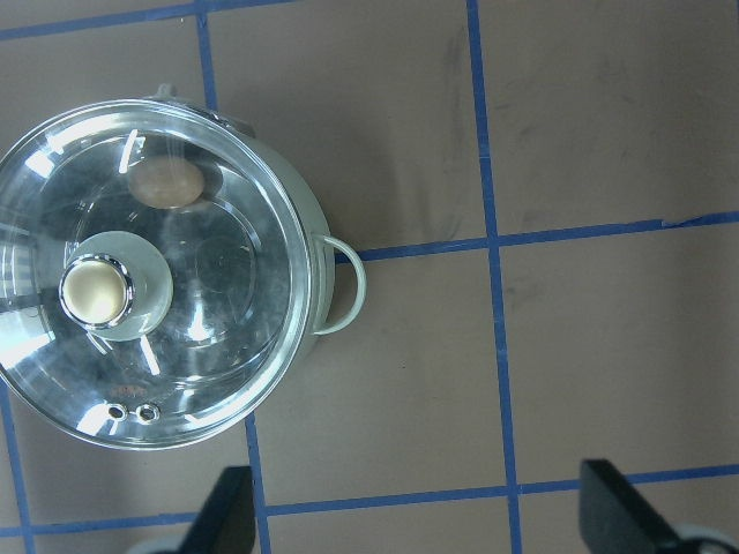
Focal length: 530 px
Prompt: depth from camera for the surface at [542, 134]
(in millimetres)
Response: 477 mm

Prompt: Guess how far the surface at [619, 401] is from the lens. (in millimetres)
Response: 496 mm

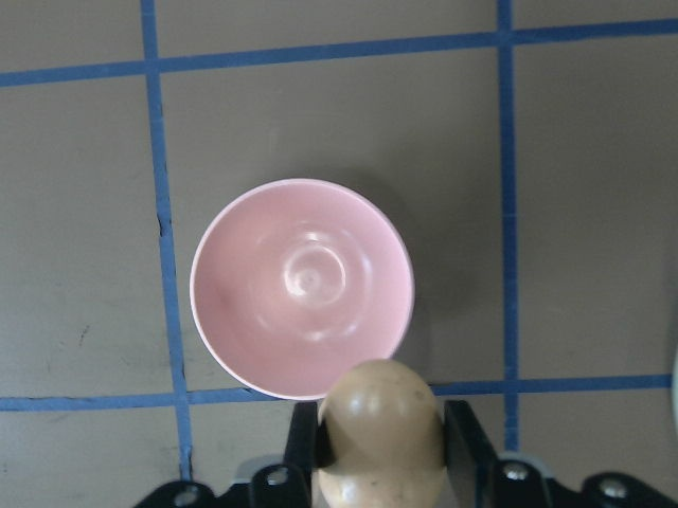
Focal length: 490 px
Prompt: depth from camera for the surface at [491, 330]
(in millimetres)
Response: 342 mm

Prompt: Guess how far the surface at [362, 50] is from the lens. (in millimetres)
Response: 327 mm

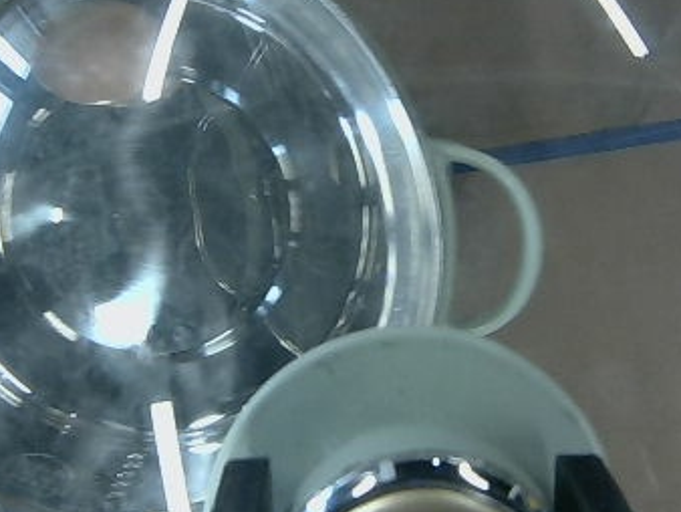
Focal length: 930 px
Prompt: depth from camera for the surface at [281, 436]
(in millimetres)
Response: 154 mm

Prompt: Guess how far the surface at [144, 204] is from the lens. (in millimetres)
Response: 279 mm

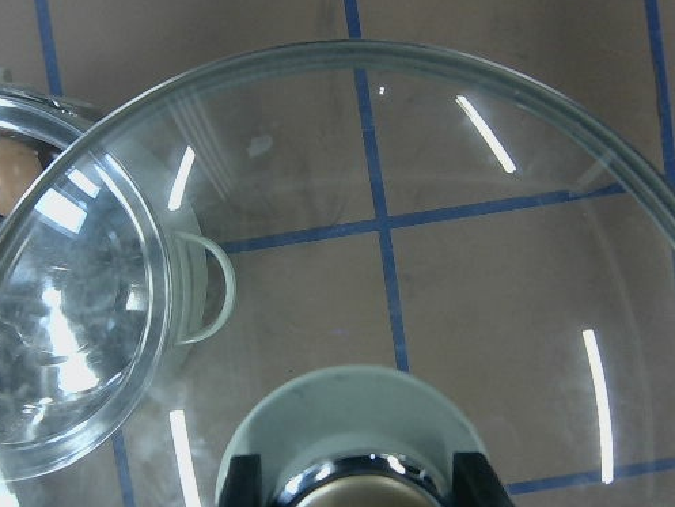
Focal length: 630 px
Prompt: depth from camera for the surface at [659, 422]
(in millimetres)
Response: 529 mm

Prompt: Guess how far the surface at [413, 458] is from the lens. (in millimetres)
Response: 139 mm

